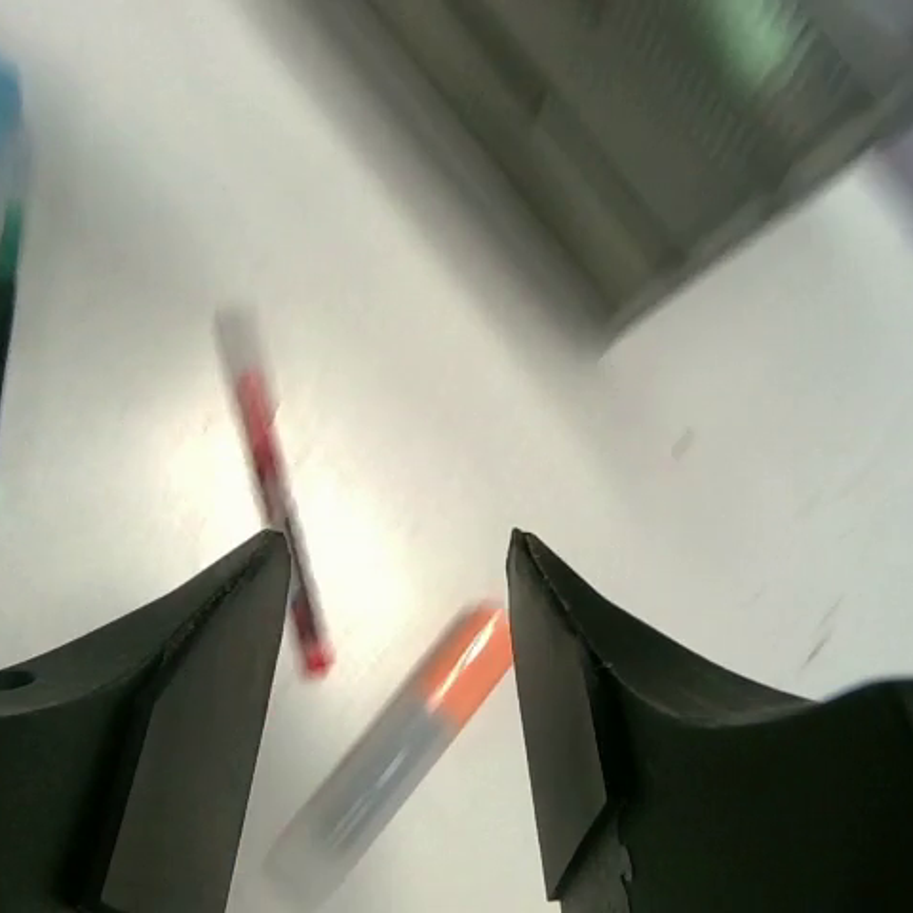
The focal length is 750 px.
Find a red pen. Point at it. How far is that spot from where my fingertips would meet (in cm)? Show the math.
Where the fingertips would meet: at (396, 551), depth: about 14.9 cm
Red pen: at (234, 324), depth: about 28.7 cm
Forward = object depth - fingertip depth = 28.7 - 14.9 = 13.8 cm
Right of the fingertips: about -6.8 cm
Down from the fingertips: about -7.2 cm
Distance = sqrt(forward^2 + right^2 + down^2) = sqrt(13.8^2 + (-6.8)^2 + (-7.2)^2) = 17.0 cm
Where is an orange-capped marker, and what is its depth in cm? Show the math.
Position in the image: (310, 856)
Edge pixels: (367, 729), (423, 774)
Size in pixels = sqrt((423 - 367)^2 + (774 - 729)^2) = 72 px
Real size: about 2.6 cm
Distance = focal length * real size / size in pixels = 750 * 2.6 / 72 = 27.1 cm
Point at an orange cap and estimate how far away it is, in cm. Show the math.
Position in the image: (468, 664)
Edge pixels: (441, 641), (498, 683)
Size in pixels = sqrt((498 - 441)^2 + (683 - 641)^2) = 71 px
Real size: about 2.5 cm
Distance = focal length * real size / size in pixels = 750 * 2.5 / 71 = 26.4 cm
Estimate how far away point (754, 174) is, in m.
0.241
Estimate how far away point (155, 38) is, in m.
0.305
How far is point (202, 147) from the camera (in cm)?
30.0
